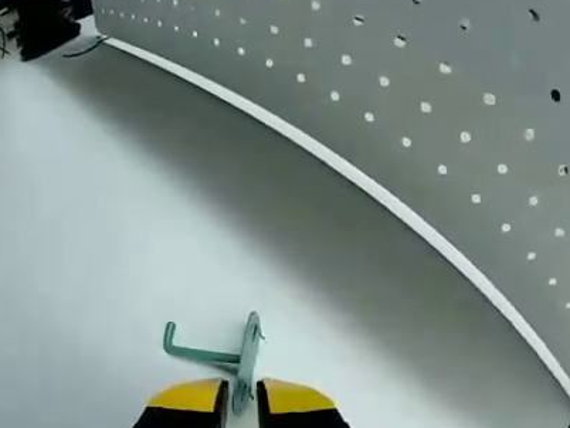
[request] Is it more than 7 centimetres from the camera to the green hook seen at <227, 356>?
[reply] yep
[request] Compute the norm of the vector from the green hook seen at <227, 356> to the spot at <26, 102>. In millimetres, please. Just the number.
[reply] 312
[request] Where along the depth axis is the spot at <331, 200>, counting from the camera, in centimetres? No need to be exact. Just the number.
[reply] 19
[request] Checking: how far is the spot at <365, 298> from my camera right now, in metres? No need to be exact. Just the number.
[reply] 0.15
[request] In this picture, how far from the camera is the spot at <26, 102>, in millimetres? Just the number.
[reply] 207
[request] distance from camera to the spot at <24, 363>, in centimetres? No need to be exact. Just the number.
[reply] 9
